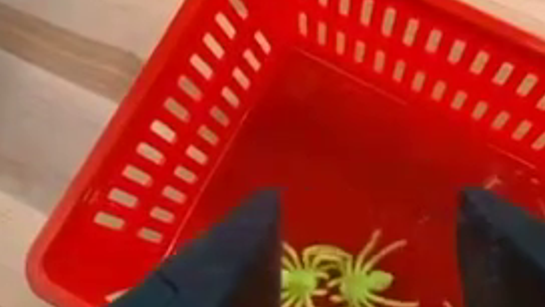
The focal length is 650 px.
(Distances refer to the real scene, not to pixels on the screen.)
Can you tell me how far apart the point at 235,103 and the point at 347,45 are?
4.1cm

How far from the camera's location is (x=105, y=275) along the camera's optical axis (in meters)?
0.18

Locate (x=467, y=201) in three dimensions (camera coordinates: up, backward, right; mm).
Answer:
(-7, -100, 30)

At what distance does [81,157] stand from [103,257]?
2.36 inches

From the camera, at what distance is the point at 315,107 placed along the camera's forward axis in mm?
222

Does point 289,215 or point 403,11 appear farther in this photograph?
point 289,215

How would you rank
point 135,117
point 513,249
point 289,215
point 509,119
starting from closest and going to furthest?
1. point 513,249
2. point 135,117
3. point 509,119
4. point 289,215

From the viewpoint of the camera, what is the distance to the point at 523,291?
0.261 feet

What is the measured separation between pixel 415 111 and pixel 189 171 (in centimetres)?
7.7

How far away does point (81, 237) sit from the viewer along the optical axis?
17.2 cm

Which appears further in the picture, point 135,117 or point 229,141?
point 229,141

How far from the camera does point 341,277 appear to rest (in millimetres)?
209

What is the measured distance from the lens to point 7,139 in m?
0.24

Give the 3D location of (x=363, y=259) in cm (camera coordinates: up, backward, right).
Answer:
(-3.4, -21.0, 3.0)

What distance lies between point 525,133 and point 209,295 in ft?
0.51

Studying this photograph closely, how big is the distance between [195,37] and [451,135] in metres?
0.09

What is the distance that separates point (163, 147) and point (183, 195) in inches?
1.04

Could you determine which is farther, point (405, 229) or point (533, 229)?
point (405, 229)

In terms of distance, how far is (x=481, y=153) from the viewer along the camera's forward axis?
212 mm

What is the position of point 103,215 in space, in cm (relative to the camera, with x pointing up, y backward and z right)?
(-1.6, -17.9, -4.5)

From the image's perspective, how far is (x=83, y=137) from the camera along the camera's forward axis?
233mm

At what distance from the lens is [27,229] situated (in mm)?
228

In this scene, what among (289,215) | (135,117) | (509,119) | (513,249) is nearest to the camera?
(513,249)
